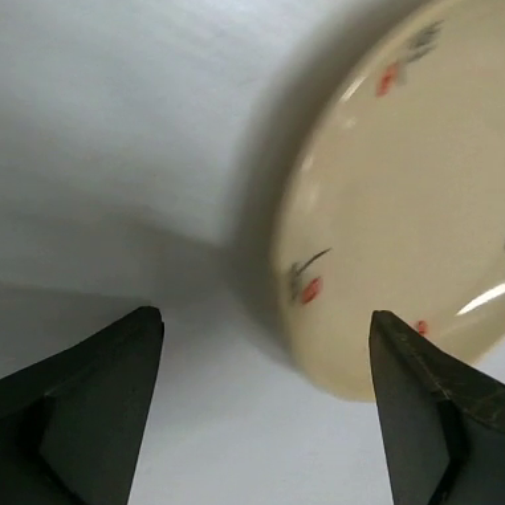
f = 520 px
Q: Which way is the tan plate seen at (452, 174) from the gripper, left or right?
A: For the tan plate seen at (452, 174), it's right.
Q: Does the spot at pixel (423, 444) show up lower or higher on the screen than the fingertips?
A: The spot at pixel (423, 444) is lower in the picture.
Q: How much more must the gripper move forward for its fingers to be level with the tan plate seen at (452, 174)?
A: Something like 6.0 cm.
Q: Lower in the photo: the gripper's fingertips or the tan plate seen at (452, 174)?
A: In the photo, the gripper's fingertips appear lower than the tan plate seen at (452, 174).
